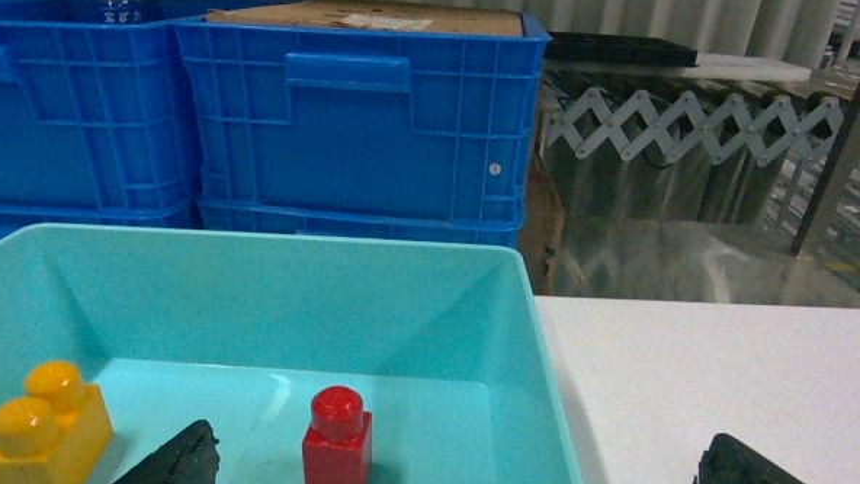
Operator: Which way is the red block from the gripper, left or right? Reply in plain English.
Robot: Left!
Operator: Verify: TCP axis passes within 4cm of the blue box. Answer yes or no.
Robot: No
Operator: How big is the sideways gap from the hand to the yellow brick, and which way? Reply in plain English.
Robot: 18.3cm to the left or so.
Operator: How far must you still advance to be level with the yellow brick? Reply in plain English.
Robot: It's 12.9cm.
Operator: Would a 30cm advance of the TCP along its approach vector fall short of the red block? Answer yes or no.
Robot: No
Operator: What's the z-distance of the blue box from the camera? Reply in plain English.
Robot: Roughly 22.1cm from the viewpoint.
